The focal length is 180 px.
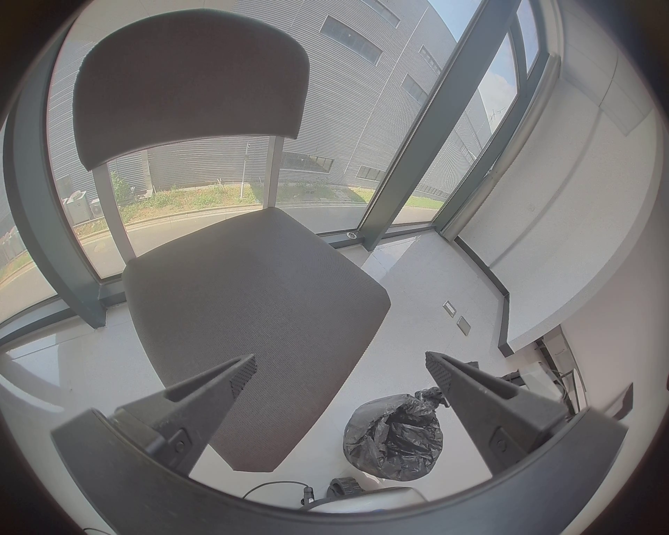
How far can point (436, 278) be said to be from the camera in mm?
1372

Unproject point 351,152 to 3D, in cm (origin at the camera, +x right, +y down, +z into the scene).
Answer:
(7.5, -51.5, 71.2)

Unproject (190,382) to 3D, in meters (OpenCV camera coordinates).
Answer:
(-0.057, 0.045, 0.052)

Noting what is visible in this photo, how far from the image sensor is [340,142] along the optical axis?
0.65m

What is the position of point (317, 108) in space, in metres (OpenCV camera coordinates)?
(-0.056, -0.544, 0.487)

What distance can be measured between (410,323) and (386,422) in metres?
0.64

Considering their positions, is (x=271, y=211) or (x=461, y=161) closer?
(x=271, y=211)

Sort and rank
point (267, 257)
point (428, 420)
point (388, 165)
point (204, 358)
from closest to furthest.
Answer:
point (204, 358)
point (267, 257)
point (428, 420)
point (388, 165)

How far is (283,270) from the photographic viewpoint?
12.29 inches

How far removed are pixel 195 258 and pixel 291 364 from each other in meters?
0.23

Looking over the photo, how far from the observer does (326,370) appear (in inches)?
8.84

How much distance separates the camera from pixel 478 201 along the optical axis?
1.65 metres

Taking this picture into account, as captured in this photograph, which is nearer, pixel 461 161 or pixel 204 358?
pixel 204 358

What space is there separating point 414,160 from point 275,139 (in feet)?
2.57

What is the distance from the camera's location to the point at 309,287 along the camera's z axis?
30.9 cm

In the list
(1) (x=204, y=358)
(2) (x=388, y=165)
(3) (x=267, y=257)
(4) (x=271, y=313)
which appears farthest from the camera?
(2) (x=388, y=165)

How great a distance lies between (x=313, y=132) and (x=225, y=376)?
0.73 metres

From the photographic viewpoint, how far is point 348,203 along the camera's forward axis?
991 mm

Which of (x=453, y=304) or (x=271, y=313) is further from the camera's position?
(x=453, y=304)

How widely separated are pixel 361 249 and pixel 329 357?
1042mm

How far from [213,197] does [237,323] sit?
0.51 meters

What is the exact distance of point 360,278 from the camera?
0.37 meters

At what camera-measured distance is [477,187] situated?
5.262 ft
